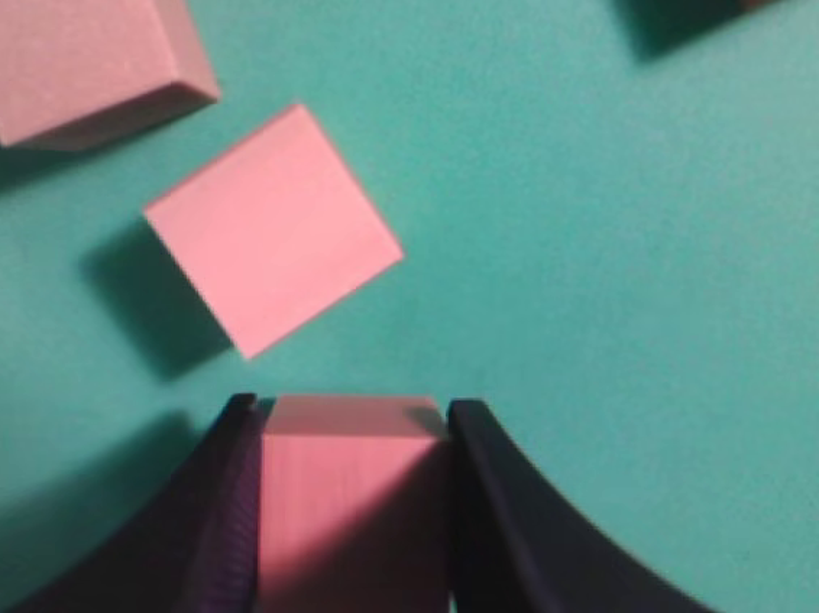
teleop here, will the pink cube at pixel <274, 230> fit between the pads at 0.05 m open?
A) Yes B) No
A
